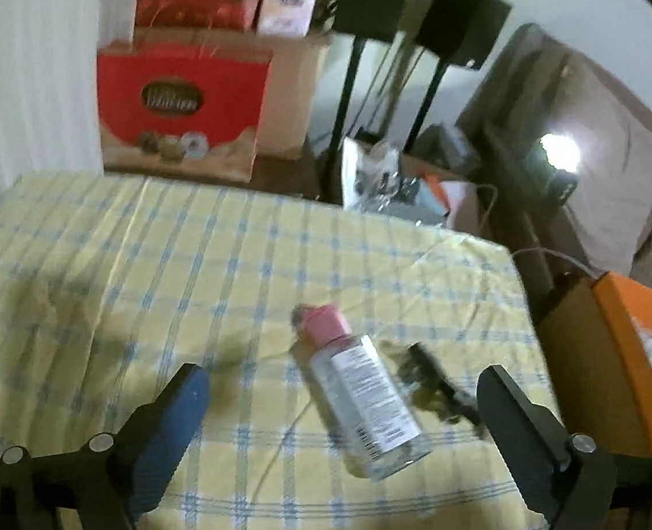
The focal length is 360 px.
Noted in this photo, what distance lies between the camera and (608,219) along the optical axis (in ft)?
2.509

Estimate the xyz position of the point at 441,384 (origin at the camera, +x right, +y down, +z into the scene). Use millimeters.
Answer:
(80, 84, 231)

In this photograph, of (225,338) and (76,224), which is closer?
(225,338)

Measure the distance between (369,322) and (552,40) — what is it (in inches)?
40.94

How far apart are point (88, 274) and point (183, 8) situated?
0.505m

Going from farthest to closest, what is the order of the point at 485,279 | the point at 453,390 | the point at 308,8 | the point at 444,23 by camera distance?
the point at 444,23
the point at 308,8
the point at 485,279
the point at 453,390

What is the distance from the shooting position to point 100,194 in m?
0.303

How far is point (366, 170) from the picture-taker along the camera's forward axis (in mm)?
683

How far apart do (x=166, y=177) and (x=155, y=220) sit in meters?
0.366

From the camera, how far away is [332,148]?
0.918m

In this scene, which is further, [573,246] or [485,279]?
[573,246]

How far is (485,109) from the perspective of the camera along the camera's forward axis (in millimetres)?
945

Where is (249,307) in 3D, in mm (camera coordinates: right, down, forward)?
(-58, 32, 264)

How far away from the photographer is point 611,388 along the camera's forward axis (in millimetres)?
235

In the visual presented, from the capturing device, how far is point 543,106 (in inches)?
29.73

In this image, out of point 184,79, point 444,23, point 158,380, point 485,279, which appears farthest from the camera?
point 444,23

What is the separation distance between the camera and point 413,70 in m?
0.923

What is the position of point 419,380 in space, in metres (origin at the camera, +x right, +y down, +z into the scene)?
(0.071, 0.088, 0.255)

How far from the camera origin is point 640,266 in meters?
0.921

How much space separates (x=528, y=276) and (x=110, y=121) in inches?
31.10

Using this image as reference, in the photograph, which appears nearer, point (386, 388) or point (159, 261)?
point (386, 388)

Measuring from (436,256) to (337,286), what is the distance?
122 millimetres

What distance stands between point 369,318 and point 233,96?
1.465ft
